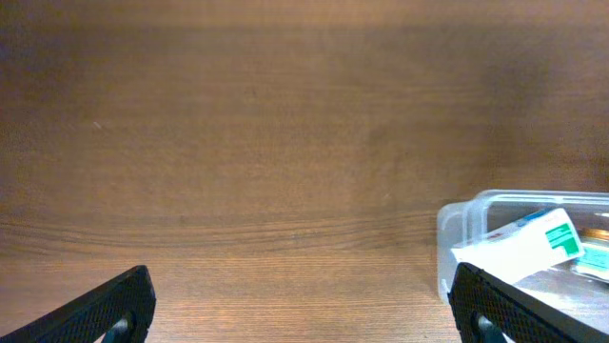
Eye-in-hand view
what in-plane offset gets the end effector aligned with the container near (574, 293) in the wrist cam view
[A] right: 0.305 m, down: 0.205 m
[B] right: 0.305 m, up: 0.205 m
[C] left: 0.305 m, up: 0.205 m
[D] left: 0.305 m, down: 0.205 m
[A] right: 0.305 m, down: 0.205 m
Please estimate how far the container near (574, 293) lies ahead of the gripper tips along its pointing axis.
[A] 0.182 m
[B] 0.106 m
[A] 0.182 m
